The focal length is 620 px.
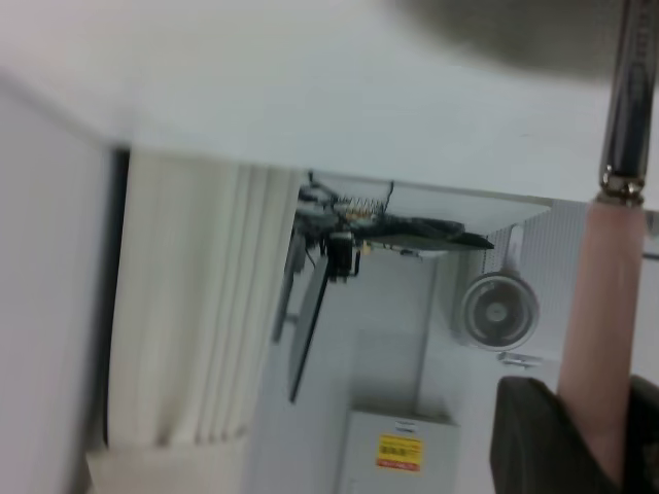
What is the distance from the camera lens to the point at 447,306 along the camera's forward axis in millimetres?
2709

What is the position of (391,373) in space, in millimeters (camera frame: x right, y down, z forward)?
(297, 528, 2740)

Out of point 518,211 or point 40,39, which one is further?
point 518,211

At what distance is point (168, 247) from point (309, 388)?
2184 millimetres

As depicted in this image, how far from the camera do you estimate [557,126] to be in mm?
407

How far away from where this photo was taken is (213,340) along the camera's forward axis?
67.8cm

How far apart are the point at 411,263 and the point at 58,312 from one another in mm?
2207

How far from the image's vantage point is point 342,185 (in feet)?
3.787

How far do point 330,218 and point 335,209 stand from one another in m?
0.182

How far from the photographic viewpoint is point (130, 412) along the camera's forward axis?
65.9 centimetres

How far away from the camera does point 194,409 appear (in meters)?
0.675

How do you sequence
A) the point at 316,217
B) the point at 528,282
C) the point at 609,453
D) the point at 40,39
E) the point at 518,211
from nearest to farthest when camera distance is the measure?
the point at 609,453 < the point at 40,39 < the point at 518,211 < the point at 316,217 < the point at 528,282

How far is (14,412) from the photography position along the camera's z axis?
541mm

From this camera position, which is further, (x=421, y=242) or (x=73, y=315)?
(x=421, y=242)

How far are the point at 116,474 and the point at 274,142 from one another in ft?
1.269

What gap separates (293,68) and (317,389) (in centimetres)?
250.0

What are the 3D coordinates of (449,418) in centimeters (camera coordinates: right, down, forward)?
(54.3, 71.9, 272.2)

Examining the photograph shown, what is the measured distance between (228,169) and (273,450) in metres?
2.317

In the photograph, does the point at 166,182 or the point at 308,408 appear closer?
the point at 166,182

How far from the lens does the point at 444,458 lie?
272.3 cm

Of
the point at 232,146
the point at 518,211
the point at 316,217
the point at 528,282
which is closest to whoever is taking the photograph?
the point at 232,146

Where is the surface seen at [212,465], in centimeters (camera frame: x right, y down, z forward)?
(-12.2, 23.4, 69.0)

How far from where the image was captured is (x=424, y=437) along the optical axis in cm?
273.0
